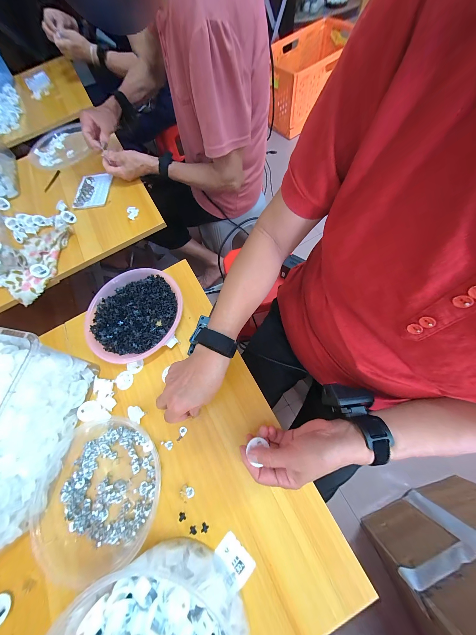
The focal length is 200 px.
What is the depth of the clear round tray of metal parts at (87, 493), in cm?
30.6
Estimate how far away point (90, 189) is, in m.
0.585
